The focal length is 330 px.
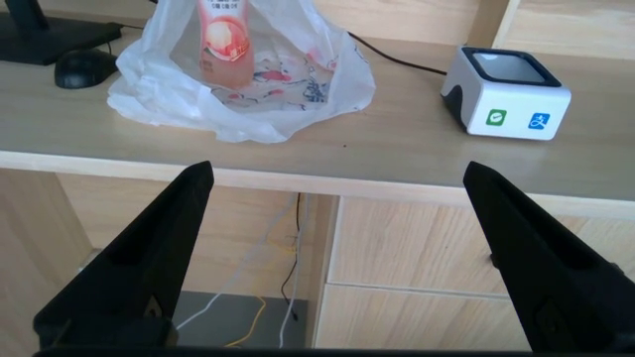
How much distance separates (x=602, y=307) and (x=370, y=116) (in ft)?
1.024

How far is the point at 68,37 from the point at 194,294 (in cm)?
89.7

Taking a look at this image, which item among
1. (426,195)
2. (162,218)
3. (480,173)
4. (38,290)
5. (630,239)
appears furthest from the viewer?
(38,290)

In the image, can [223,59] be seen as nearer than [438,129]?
No

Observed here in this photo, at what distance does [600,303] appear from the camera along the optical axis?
69 mm

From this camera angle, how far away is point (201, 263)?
3.568 feet

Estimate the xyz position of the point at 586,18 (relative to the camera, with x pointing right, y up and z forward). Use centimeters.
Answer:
(51.1, 31.6, 60.4)

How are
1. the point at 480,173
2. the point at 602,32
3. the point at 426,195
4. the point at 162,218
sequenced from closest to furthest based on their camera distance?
1. the point at 162,218
2. the point at 480,173
3. the point at 426,195
4. the point at 602,32

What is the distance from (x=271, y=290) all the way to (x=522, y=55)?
99.1 cm

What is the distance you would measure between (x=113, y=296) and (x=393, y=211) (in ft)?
0.847

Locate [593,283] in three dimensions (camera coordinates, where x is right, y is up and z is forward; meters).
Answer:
(0.064, -0.022, 0.074)

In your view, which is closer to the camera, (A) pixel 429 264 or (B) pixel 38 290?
(A) pixel 429 264

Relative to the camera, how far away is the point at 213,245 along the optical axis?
3.379ft

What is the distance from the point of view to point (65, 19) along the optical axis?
555 millimetres

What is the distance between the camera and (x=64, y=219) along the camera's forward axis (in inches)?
37.21

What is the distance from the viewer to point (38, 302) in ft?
2.945

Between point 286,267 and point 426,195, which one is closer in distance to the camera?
point 426,195

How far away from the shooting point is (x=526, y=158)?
0.316 meters

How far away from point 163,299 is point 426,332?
1.380 ft

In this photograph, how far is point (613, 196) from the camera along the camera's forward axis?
292 mm

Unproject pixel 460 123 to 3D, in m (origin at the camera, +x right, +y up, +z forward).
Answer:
(0.162, 0.070, 0.360)

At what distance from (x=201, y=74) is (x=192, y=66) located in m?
0.015

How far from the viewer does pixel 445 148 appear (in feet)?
1.064
